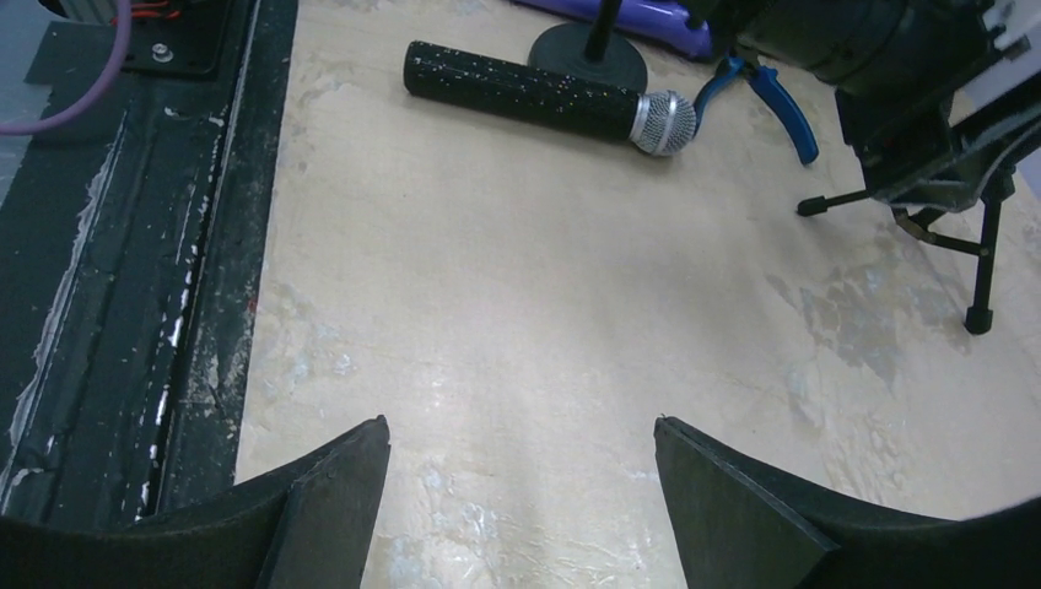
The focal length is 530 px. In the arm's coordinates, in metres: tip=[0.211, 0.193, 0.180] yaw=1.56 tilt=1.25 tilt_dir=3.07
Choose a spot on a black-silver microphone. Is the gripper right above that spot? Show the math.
Black-silver microphone: pixel (460, 79)
Where the gripper would land: (467, 517)
Gap right in the image ≈ -0.021 m
Gap up in the image ≈ 0.309 m
Image right, in the arm's axes = (cos(yaw), sin(yaw)) = (cos(1.56), sin(1.56)) = (0.011, 1.000)
Image up, in the arm's axes = (-sin(yaw), cos(yaw)) = (-1.000, 0.011)
Move = gap right × image right + gap up × image up = -0.021 × (0.011, 1.000) + 0.309 × (-1.000, 0.011) = (-0.309, -0.018) m
Goal = tip + move = (0.211, 0.193) + (-0.309, -0.018) = (-0.098, 0.175) m
Distance to move = √((-0.309)² + (-0.018)²) = 0.310 m
Lined up (within 0.02 m)? 0.310 ≥ 0.02, so no
